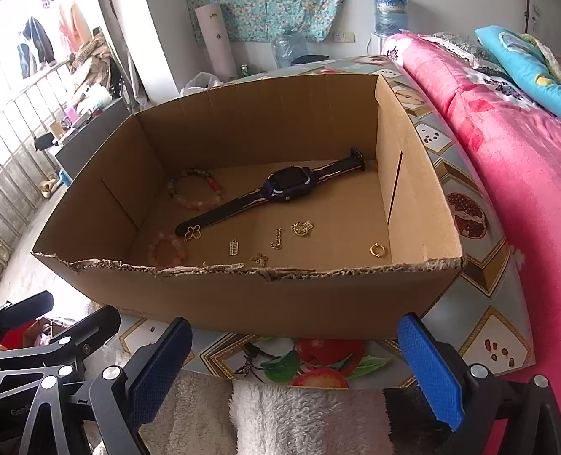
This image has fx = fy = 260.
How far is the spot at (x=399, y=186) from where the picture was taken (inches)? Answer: 7.3 inches.
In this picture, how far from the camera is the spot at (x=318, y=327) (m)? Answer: 0.153 metres.
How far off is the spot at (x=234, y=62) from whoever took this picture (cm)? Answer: 182.4 centimetres.
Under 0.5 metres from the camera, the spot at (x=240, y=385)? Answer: Yes.
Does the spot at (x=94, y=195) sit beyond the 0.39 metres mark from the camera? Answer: No.
